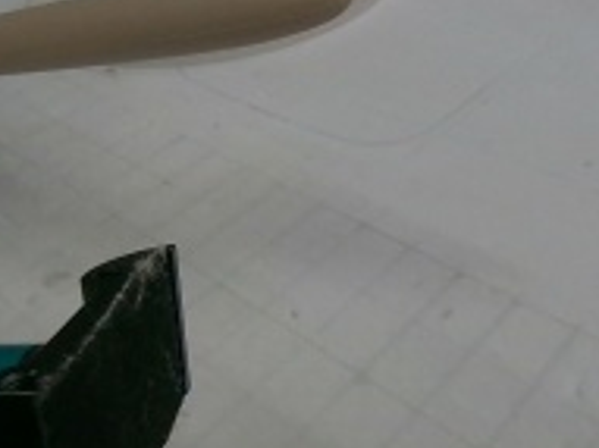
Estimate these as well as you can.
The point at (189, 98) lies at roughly 12.3 inches from the camera.
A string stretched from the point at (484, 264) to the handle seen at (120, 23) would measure 4.8 inches.
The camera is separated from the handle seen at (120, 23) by 6.2 inches.
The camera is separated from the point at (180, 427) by 7.0 inches.
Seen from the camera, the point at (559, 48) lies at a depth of 11.9 inches.
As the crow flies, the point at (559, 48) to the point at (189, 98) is 6.6 inches.
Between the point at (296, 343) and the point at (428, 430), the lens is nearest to the point at (428, 430).
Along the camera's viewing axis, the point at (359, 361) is 7.3 inches out.
